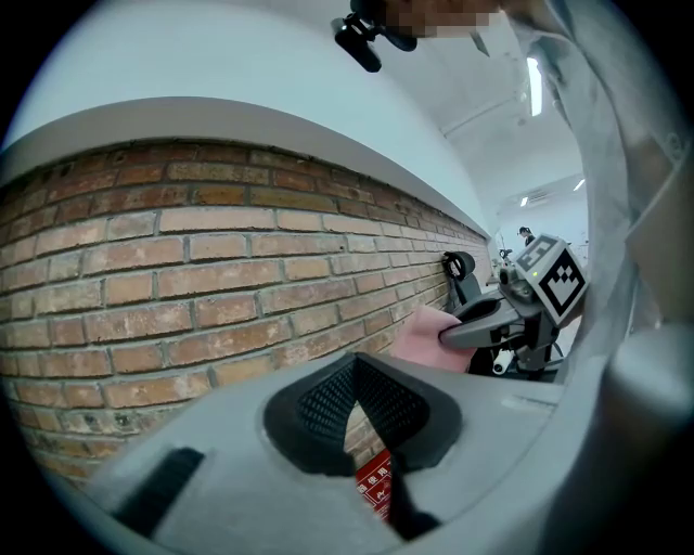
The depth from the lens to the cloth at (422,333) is 8.0 in.
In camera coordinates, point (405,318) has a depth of 21.6 in.
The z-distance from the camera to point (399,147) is 19.1 in.
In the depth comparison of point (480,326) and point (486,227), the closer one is point (480,326).
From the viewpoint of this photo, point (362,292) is 17.7 in away.
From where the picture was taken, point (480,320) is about 6.5 in away.
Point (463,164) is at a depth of 84.5 in.
